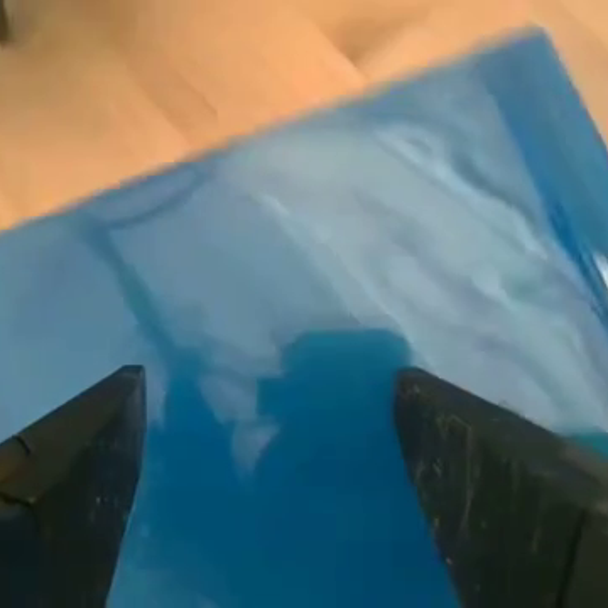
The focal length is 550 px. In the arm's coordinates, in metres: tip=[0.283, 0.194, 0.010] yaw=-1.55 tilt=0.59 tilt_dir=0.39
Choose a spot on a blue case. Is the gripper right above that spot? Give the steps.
Blue case: pixel (245, 363)
Going straight down, the gripper lands at: (293, 398)
Gap right in the image ≈ -0.012 m
Gap up in the image ≈ 0.008 m
Image right, in the arm's axes = (cos(yaw), sin(yaw)) = (cos(-1.55), sin(-1.55)) = (0.021, -1.000)
Image up, in the arm's axes = (-sin(yaw), cos(yaw)) = (1.000, 0.021)
Move = gap right · image right + gap up · image up = -0.012 · (0.021, -1.000) + 0.008 · (1.000, 0.021) = (0.008, 0.012) m
Goal = tip + move = (0.283, 0.194) + (0.008, 0.012) = (0.291, 0.206) m
Length of the move = √(0.008² + 0.012²) = 0.014 m
Lined up (within 0.02 m)? 0.014 < 0.02, so yes
